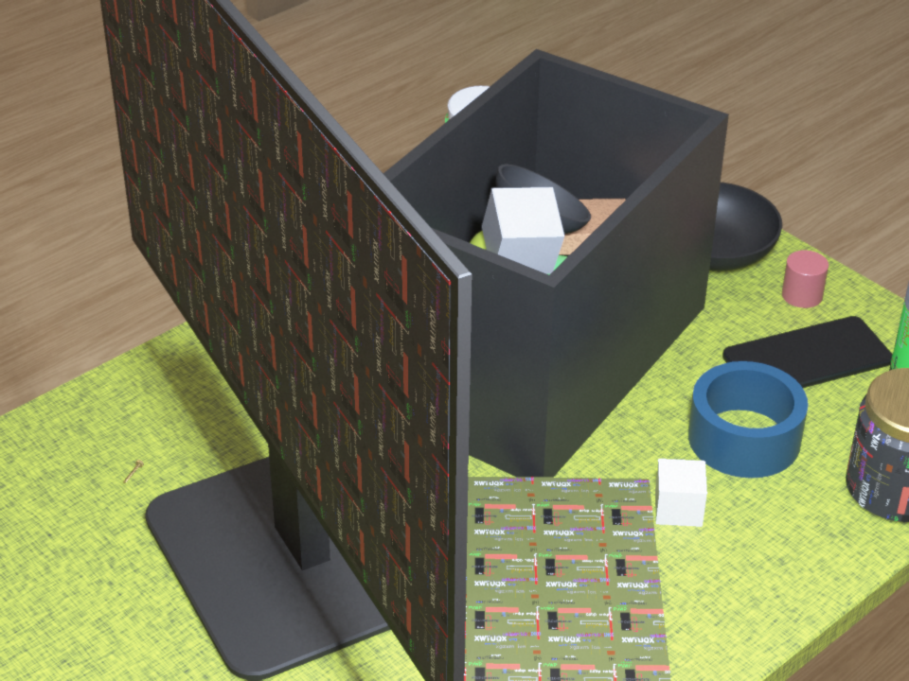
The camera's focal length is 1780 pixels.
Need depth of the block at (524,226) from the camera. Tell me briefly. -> Around 1.47 metres.
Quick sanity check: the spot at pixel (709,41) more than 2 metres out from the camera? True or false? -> true
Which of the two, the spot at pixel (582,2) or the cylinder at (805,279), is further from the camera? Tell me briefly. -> The spot at pixel (582,2), I'd say.
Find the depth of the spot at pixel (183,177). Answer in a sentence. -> It's roughly 1.36 metres from the lens.
